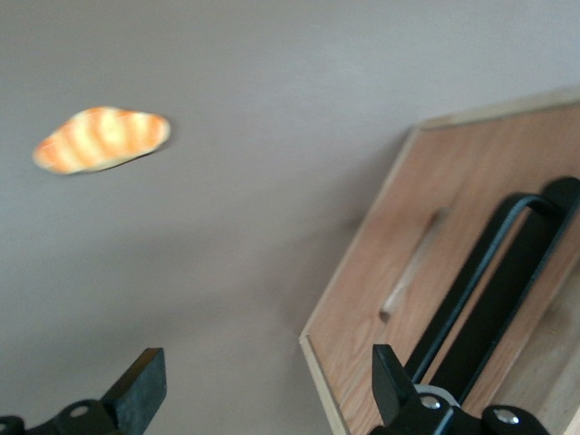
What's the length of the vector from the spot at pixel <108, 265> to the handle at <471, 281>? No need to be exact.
roughly 40 centimetres
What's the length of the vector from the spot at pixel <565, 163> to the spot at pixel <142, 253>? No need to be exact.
roughly 42 centimetres
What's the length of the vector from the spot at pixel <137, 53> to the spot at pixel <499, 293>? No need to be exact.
roughly 43 centimetres
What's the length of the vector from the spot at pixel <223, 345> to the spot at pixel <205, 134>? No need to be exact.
roughly 27 centimetres
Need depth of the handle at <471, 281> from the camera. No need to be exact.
The camera is 21 centimetres from the handle at <471, 281>.
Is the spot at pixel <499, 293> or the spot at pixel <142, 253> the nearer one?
That's the spot at pixel <499, 293>.
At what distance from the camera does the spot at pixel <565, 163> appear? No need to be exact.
Roughly 22 centimetres.
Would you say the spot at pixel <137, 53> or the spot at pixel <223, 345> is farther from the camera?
The spot at pixel <223, 345> is deeper.
